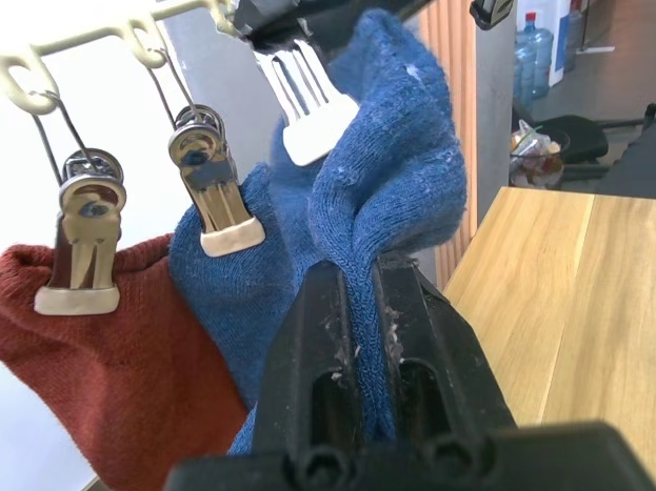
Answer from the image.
Question: Is it the blue sock at (392, 192) or point (581, 222) that's closer to the camera?
Answer: The blue sock at (392, 192).

Question: camera to point (563, 269) distance pls
Report lengths in inches.
Answer: 14.5 in.

Question: Is point (334, 117) farther from the camera than point (342, 222)?
Answer: Yes.

Question: distance from camera to point (499, 210)? Report lengths in inches.
Answer: 17.5 in.

Question: Quick one: point (285, 148) nearer the lens than point (614, 338)?
Answer: Yes.

Question: If you measured straight from point (614, 338) to the blue sock at (392, 192) with a ruler, what would you get? Report lengths in inches.
Answer: 12.1 in.

